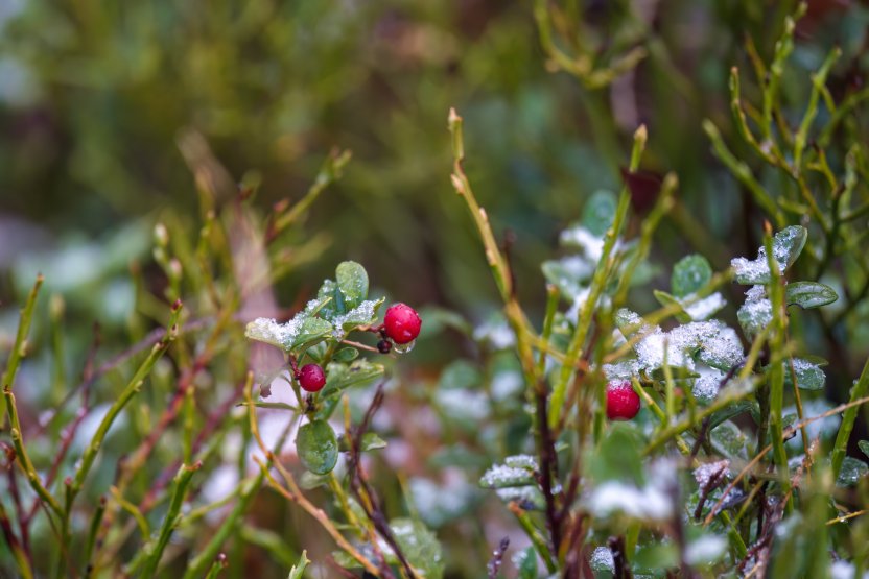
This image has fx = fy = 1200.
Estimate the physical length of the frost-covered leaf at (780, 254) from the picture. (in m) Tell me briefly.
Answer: End to end, the frost-covered leaf at (780, 254) spans about 0.017m.
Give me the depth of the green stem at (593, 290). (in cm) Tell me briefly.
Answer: From where the picture was taken, the green stem at (593, 290) is about 23.5cm away.
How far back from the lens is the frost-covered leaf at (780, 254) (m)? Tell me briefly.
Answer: The distance between the lens and the frost-covered leaf at (780, 254) is 0.242m.
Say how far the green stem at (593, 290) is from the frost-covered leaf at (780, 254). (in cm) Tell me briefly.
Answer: The straight-line distance between the green stem at (593, 290) and the frost-covered leaf at (780, 254) is 4.0cm.
